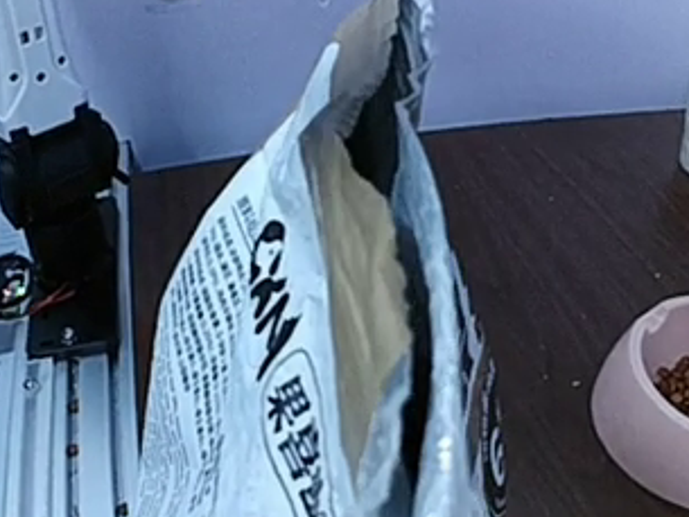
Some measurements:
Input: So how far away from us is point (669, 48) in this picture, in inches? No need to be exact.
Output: 34
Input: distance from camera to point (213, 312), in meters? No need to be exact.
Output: 0.18
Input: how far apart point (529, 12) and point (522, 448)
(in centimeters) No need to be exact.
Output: 52
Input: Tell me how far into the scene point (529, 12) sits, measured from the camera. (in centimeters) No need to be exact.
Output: 79
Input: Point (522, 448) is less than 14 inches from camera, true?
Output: No.
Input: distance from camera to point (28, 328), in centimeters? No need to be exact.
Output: 55
